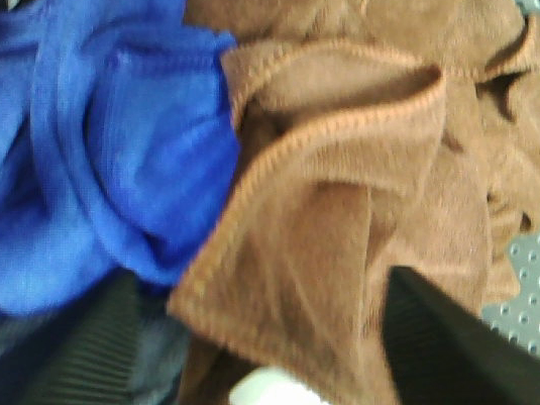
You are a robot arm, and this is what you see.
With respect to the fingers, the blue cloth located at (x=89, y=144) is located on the left.
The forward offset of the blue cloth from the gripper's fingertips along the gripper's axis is 3.4 centimetres.
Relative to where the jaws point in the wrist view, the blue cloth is 3.0 centimetres up.
